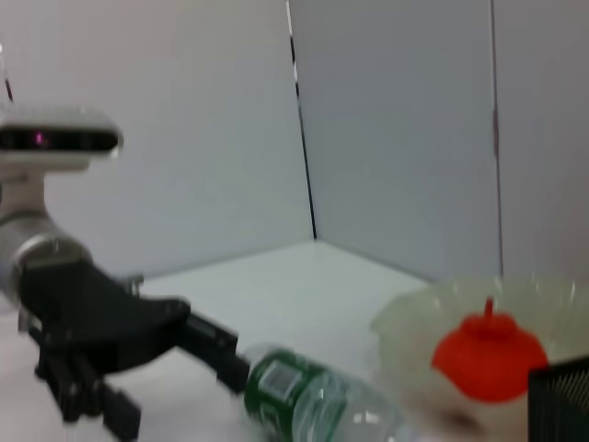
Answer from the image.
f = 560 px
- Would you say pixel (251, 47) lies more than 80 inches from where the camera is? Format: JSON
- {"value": false}
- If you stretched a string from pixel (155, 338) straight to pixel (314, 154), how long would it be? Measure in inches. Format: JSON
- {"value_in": 23.8}
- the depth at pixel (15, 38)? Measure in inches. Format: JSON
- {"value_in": 28.3}
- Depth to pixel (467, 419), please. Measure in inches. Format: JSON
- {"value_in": 16.2}
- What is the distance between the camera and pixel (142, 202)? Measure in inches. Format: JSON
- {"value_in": 32.6}
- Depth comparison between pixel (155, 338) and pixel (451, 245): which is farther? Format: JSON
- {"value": "pixel (451, 245)"}
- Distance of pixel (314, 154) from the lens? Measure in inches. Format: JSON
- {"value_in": 35.3}
